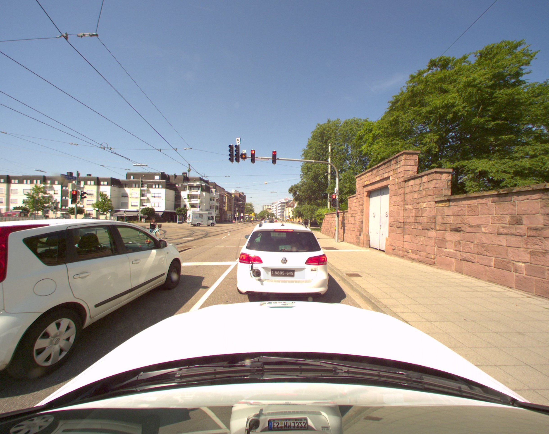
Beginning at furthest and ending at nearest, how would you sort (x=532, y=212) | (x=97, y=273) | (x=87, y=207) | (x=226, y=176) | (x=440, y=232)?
(x=87, y=207) > (x=226, y=176) > (x=440, y=232) > (x=532, y=212) > (x=97, y=273)

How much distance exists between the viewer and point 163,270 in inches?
170

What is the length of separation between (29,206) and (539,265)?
8044 centimetres

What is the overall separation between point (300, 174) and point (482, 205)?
2464cm

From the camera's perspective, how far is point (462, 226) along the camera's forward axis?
5.46 meters

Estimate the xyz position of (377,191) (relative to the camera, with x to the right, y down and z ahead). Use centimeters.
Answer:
(500, -122, 1068)

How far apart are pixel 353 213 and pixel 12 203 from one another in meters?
93.1

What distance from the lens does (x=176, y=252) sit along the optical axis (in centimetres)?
501

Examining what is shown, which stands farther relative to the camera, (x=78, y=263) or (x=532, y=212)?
(x=532, y=212)

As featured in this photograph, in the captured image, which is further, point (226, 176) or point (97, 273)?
point (226, 176)

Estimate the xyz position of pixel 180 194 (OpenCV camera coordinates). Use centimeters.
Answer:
(-3029, -707, 7111)

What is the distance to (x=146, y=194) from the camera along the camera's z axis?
214 ft

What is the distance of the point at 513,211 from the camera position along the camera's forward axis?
432 centimetres

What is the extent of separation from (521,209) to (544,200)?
16.1 inches

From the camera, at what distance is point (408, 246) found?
761cm

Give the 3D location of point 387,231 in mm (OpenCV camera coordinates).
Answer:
(4918, 603, 9581)

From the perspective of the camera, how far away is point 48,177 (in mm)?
62092

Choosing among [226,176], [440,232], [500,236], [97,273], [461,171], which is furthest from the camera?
[226,176]

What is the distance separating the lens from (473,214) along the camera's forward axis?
17.0ft

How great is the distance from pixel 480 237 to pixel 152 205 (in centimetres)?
7285

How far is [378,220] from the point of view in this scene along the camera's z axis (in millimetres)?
10473

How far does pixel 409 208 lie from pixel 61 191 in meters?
84.7
